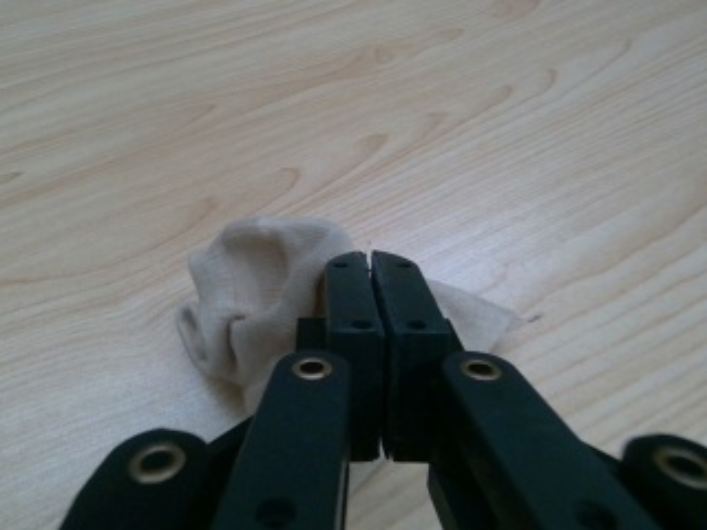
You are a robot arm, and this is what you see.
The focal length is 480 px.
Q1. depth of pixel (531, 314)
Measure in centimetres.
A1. about 19 cm

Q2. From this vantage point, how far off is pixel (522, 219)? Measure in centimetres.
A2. about 22 cm

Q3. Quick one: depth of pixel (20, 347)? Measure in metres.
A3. about 0.17 m

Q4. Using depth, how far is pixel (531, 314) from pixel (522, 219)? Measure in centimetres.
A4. about 5 cm

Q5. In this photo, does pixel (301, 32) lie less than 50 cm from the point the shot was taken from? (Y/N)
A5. Y

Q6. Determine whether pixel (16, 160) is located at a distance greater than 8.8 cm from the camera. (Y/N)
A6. Y

